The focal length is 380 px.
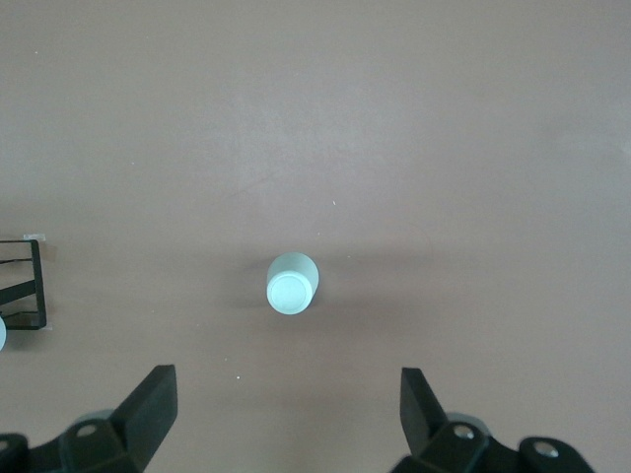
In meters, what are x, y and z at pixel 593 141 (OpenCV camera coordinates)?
(0.386, -0.136, 0.530)

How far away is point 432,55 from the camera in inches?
20.24

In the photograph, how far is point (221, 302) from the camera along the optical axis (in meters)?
0.56

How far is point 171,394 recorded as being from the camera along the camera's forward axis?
14.3cm

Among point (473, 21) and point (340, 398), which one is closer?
point (473, 21)

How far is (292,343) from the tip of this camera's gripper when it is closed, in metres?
0.41

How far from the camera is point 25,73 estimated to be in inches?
20.23

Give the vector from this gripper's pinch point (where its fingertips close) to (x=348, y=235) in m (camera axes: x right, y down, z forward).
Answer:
(0.054, -0.064, 0.382)

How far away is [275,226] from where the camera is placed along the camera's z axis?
543mm

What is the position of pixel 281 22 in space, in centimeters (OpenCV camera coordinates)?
(-4.9, -28.9, 50.7)

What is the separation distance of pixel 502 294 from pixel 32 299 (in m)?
0.69

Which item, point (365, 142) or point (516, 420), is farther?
point (516, 420)

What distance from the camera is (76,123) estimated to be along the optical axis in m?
0.52

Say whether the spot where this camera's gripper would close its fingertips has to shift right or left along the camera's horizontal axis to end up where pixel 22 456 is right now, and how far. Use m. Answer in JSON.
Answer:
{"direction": "left", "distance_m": 0.067}

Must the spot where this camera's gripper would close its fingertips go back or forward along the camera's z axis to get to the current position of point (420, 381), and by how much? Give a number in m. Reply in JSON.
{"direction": "back", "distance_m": 0.032}

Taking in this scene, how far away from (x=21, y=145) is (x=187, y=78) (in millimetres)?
253

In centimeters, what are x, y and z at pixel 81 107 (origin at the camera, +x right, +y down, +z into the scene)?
(-32.6, -17.9, 52.0)

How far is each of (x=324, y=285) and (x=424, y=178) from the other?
0.679 ft

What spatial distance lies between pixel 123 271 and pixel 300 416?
1.118 feet

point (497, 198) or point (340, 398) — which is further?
point (340, 398)

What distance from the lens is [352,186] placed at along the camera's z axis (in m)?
0.54

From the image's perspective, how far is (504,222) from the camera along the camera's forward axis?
0.54 metres

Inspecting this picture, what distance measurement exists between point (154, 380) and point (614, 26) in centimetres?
68.2

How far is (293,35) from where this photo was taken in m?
0.51

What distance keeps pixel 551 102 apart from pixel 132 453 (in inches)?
24.09
